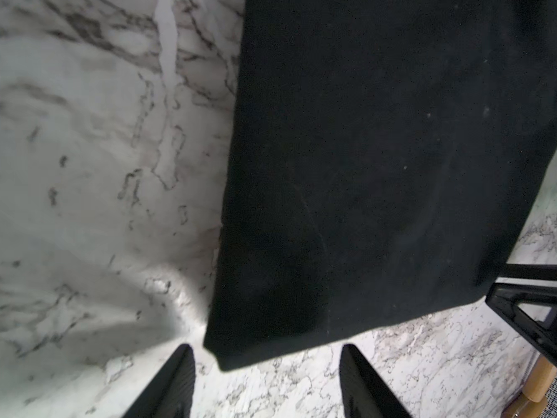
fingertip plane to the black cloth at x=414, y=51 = 1.9 inches
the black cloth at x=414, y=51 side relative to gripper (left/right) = right
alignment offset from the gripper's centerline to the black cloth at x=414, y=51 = 2.1 inches to the right; 3.4 inches up
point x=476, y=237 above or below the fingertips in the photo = above
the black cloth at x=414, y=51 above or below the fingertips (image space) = above
